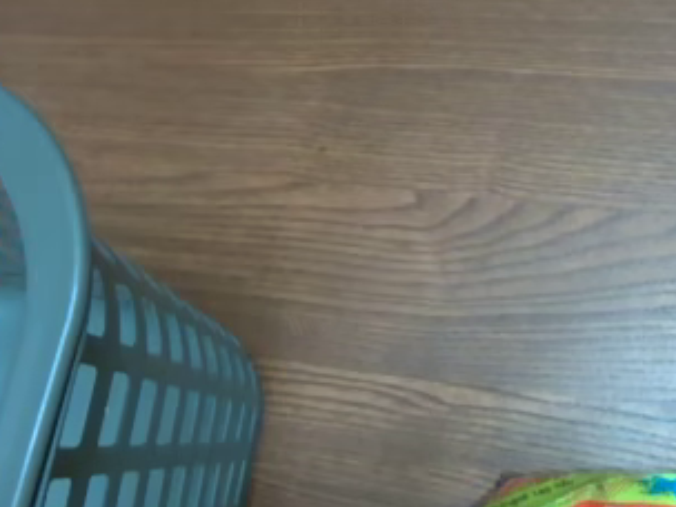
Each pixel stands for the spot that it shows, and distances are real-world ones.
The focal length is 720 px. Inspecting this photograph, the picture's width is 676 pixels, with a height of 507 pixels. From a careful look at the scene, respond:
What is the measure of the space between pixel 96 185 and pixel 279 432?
0.749 ft

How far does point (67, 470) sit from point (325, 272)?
0.268 meters

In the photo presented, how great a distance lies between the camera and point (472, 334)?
1.474ft

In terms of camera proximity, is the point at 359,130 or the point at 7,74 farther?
the point at 7,74

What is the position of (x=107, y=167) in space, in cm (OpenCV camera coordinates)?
(-16.4, -6.1, 55.5)

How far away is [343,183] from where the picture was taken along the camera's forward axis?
0.500 metres

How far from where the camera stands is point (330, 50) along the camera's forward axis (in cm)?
53.0

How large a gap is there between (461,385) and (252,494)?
0.152m

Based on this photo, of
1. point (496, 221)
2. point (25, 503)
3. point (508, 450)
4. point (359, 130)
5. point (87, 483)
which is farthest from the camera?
point (359, 130)

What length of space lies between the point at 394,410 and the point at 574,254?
0.495 ft

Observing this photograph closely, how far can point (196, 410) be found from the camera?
1.121 ft

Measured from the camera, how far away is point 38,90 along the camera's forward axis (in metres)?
0.589

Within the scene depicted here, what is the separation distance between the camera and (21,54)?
603mm

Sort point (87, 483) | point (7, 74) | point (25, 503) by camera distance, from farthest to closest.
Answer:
point (7, 74) → point (87, 483) → point (25, 503)

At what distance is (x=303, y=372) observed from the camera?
1.556 ft

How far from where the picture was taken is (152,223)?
533mm

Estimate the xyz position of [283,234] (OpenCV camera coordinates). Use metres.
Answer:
(-0.035, -0.012, 0.503)

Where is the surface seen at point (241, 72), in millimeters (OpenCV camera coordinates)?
(-67, -129, 545)

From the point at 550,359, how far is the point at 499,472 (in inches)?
3.01

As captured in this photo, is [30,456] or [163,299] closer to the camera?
[30,456]

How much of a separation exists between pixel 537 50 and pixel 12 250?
352 millimetres

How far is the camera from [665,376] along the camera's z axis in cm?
41.0

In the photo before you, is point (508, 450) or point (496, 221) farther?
point (496, 221)
